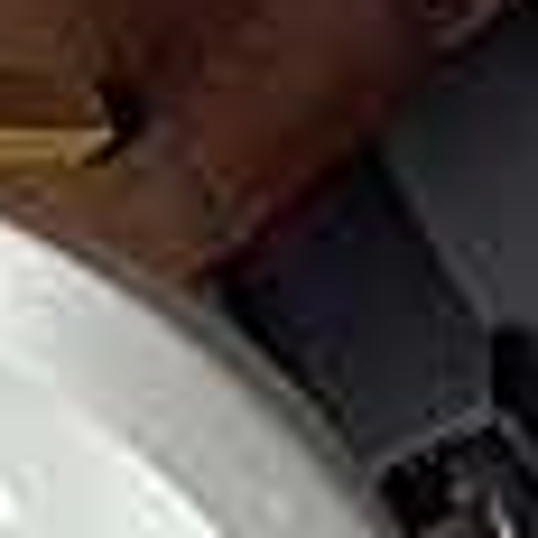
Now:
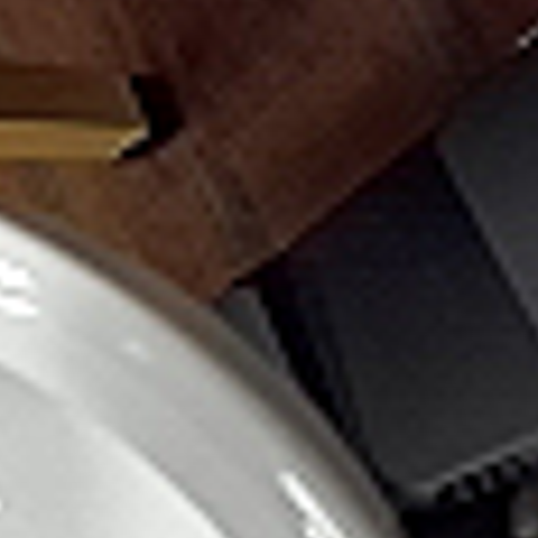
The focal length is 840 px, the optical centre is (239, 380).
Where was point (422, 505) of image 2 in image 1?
[381, 479]
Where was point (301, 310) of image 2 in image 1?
[258, 300]
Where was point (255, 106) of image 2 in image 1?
[216, 107]
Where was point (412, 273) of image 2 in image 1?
[360, 261]
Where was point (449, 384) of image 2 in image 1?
[396, 366]
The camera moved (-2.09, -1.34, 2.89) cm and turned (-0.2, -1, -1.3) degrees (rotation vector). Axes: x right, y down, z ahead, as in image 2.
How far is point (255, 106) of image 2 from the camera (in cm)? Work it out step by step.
Match in image 1: (216, 107)
Lens distortion: small
Corrected for the turn = (216, 107) rotated by (0.2, 1, 1.3) degrees = (237, 104)
Shift in x = 237 - 255 = -18 px
Pixels from centre = 237 - 239 = -2 px
Depth = (focal length * move right - pixels from centre * move ahead) / shift = (840 * (-2.09) - (-2) * 2.89) / (-18) = (-1755.6 - (-5.78)) / (-18) = -1749.82 / (-18) = 97.2 cm
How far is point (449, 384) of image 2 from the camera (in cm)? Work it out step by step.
Match in image 1: (396, 366)
Lens distortion: small
Corrected for the turn = (396, 366) rotated by (0.2, 1, 1.3) degrees = (412, 367)
Shift in x = 412 - 449 = -37 px
Pixels from centre = 412 - 239 = 173 px
Depth = (focal length * move right - pixels from centre * move ahead) / shift = (840 * (-2.09) - 173 * 2.89) / (-37) = (-1755.6 - 499.97) / (-37) = -2255.57 / (-37) = 61.0 cm
